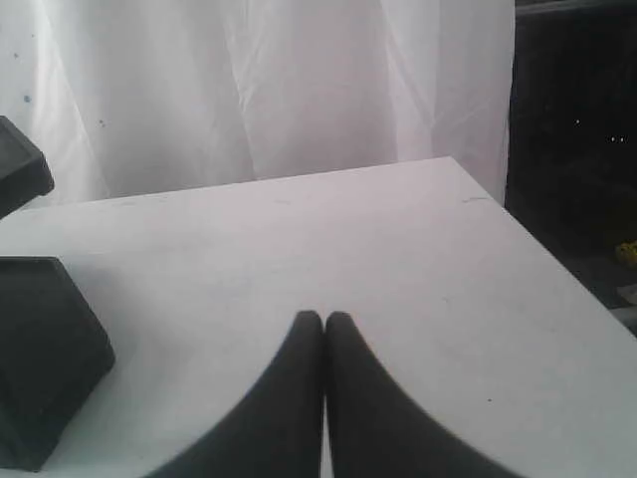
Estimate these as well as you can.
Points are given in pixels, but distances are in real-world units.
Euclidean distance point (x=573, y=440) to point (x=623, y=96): 1135 mm
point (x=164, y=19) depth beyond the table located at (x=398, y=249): 192 mm
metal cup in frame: nope
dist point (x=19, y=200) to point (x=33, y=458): 165 mm
